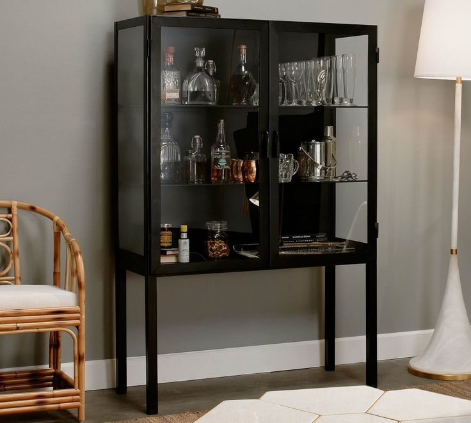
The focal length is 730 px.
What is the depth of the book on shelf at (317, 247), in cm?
310.7
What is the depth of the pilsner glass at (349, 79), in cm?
311.5
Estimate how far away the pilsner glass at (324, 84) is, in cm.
308.4
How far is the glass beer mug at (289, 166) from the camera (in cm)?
304.9
